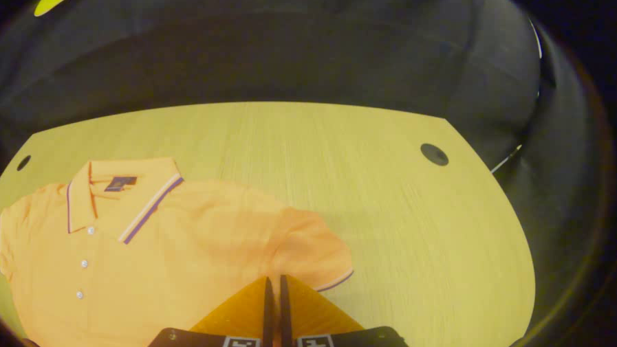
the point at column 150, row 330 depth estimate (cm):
10.3
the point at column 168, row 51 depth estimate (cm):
28.6
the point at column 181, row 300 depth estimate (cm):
13.6
